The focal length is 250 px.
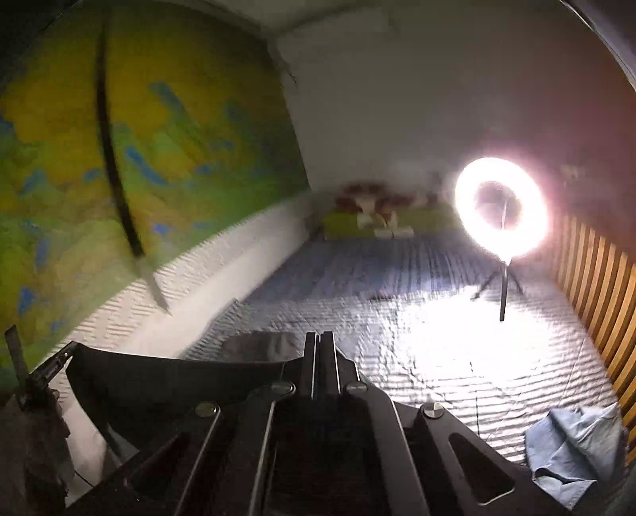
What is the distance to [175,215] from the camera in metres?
0.860

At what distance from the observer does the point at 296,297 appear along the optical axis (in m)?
1.035

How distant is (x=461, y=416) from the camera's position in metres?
0.366

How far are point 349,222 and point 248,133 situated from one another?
860 mm

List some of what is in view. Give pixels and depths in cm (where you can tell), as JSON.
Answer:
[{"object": "ring light", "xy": [501, 206]}, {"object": "bed", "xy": [437, 337], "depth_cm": 58.5}]

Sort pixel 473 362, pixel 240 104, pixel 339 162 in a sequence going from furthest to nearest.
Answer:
pixel 339 162
pixel 240 104
pixel 473 362

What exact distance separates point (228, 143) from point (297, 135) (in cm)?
79.8

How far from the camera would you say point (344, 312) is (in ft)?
2.730

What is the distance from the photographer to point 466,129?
1.331 meters

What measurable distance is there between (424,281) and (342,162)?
4.177 feet

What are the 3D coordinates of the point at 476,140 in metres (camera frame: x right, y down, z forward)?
(1.173, -0.964, 1.336)

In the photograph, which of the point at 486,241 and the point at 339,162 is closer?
the point at 486,241

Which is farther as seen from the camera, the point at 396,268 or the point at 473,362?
the point at 396,268

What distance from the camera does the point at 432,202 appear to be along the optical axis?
1.328 meters

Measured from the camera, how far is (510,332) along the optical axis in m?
0.487

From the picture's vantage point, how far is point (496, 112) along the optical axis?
1.166 m

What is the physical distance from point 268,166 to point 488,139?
1.620m

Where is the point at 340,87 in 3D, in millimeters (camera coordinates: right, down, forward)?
(171, -1404, 1476)
